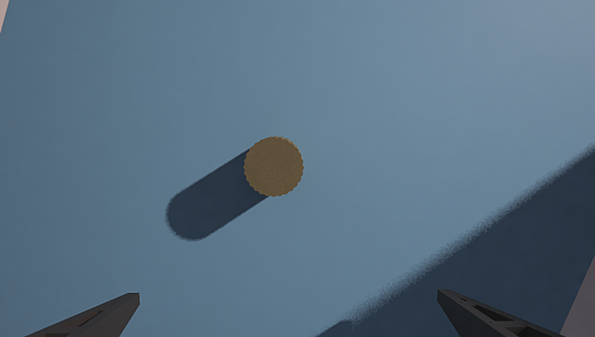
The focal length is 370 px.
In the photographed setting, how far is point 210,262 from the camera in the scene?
160 millimetres

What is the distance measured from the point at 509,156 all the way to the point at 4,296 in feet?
0.732

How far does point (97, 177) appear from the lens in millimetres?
155

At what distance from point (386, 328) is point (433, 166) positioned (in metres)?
0.074

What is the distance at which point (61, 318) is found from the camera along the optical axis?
0.161 metres

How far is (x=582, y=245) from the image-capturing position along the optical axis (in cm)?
16.1

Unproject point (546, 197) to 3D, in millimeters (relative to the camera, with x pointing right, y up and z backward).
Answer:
(106, -12, -159)

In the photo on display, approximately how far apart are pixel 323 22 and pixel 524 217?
119mm

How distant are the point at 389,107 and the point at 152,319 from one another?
0.446ft

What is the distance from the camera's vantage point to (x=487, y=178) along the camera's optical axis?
0.158 metres

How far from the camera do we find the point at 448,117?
155 millimetres

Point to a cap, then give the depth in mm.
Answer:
(273, 166), 132 mm

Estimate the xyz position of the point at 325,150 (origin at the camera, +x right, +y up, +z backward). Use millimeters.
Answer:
(12, 7, -155)

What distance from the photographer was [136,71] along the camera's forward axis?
0.151m

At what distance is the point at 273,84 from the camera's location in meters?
0.152
